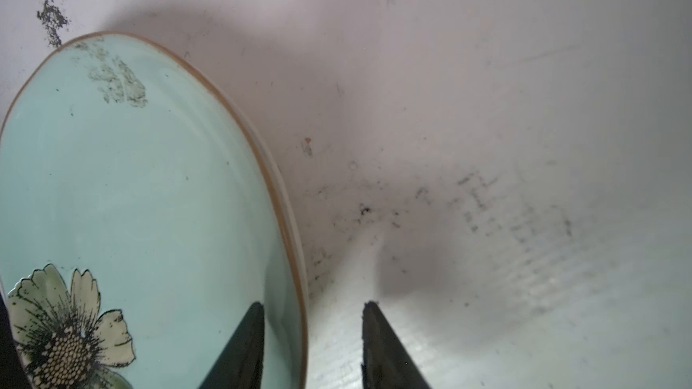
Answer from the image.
From where the fingers are now, what move reaches the mint plate at (131, 176)? Give all three directions. In cm, please.
left 8.8 cm; up 2.3 cm; forward 5.4 cm
